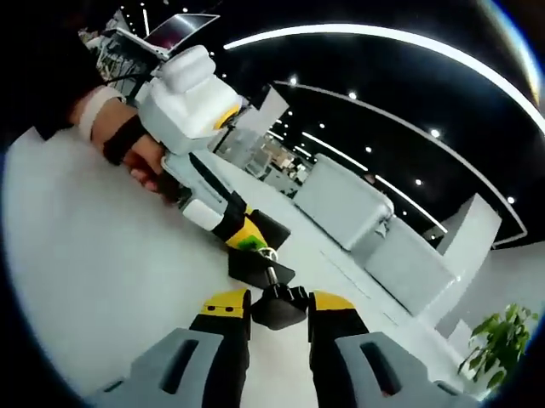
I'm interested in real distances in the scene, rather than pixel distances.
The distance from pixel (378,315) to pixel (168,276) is 36.9cm.
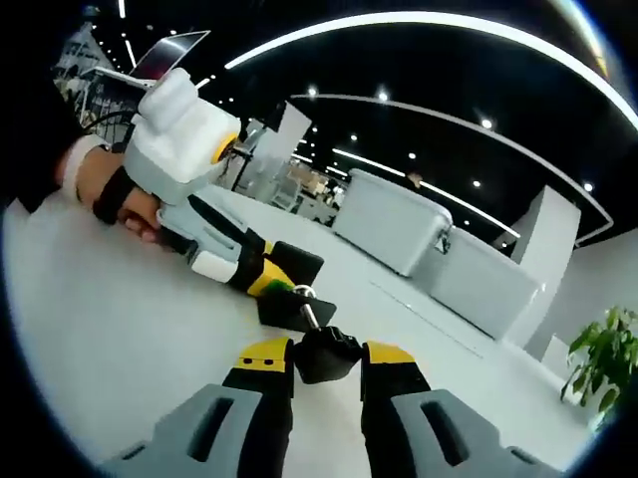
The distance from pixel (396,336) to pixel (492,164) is 387.1cm.
